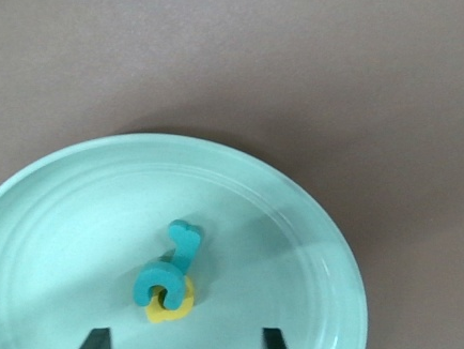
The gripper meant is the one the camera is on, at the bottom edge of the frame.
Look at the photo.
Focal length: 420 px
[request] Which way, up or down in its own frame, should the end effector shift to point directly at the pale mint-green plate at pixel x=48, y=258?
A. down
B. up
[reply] B.
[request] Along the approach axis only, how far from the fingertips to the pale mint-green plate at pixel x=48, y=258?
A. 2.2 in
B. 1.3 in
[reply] B.
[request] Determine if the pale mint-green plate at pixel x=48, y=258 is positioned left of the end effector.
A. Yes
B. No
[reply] A.
